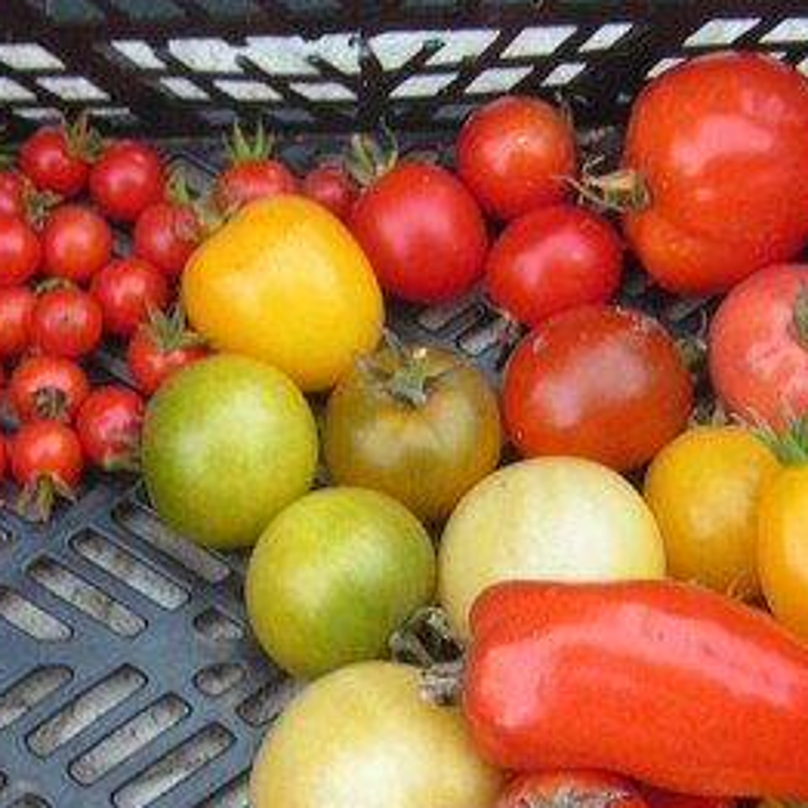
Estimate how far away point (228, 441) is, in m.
0.620
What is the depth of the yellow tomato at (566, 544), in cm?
63.1
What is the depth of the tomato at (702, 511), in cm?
62.2
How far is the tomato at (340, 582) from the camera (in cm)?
63.7
